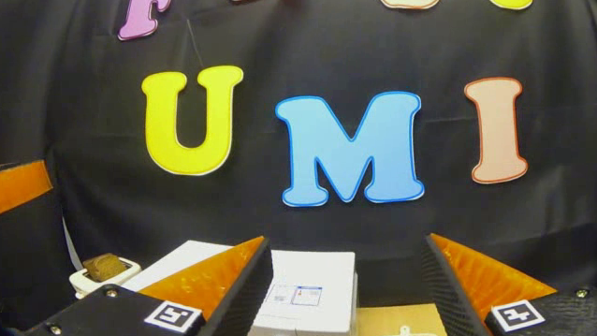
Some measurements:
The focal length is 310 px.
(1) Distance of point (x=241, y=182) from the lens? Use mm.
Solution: 721 mm
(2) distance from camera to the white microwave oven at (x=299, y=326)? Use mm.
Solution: 383 mm
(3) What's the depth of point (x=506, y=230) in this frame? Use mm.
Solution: 604 mm
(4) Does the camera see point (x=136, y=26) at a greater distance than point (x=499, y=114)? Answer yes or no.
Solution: yes
